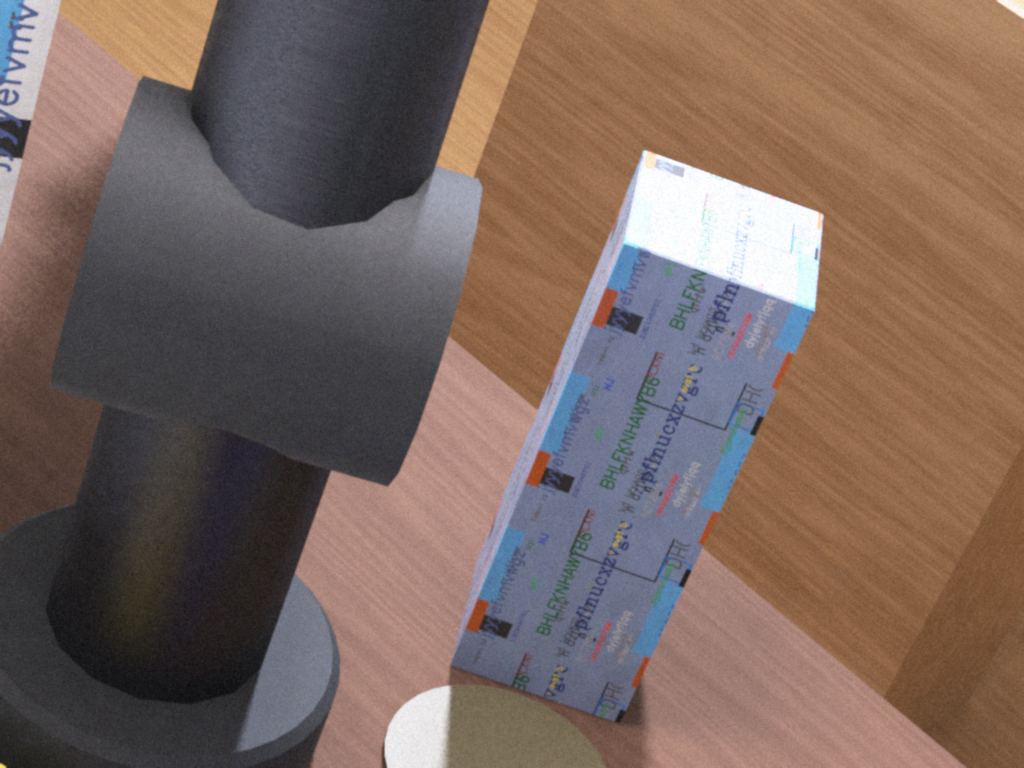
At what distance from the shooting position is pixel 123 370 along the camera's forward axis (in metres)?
0.815

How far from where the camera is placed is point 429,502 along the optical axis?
3.605 feet

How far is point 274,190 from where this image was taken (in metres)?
0.801

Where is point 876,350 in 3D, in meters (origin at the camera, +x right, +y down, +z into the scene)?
(0.294, -0.027, 2.124)

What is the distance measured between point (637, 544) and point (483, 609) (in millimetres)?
69

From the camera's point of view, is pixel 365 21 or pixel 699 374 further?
pixel 699 374

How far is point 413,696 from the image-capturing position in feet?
3.290

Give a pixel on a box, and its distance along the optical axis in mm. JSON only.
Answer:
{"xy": [639, 435], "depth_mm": 949}

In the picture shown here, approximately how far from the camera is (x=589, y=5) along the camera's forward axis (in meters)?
2.220

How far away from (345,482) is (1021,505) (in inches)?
46.52

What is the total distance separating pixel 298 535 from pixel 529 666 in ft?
0.524

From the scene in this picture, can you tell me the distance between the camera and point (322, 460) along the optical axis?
844 millimetres

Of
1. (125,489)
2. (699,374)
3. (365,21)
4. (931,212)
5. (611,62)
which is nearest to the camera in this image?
(365,21)

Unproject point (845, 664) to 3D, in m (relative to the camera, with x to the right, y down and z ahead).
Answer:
(0.283, 0.238, 2.234)

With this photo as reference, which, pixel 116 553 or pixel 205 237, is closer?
pixel 205 237

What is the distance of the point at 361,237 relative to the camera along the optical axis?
2.652 feet

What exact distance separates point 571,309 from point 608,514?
1.361m

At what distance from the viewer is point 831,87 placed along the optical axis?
208.2cm
